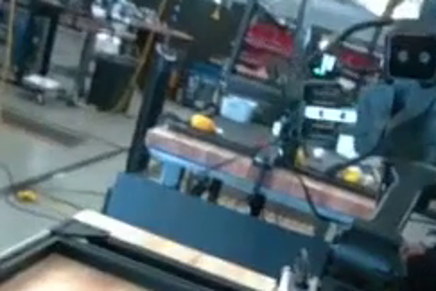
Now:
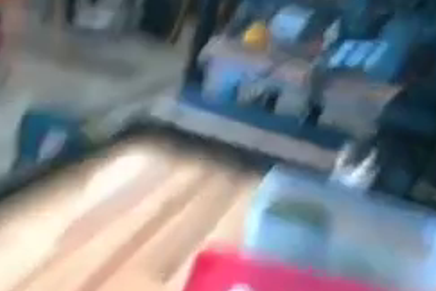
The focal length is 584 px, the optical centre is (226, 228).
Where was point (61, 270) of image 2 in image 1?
out of view
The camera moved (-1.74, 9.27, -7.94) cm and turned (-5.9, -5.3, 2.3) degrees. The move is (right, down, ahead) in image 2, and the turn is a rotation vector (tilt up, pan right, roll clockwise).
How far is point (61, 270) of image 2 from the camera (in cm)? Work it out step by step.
In image 1: out of view, so can't triangulate
Depth by eye ≈ 46.4 cm
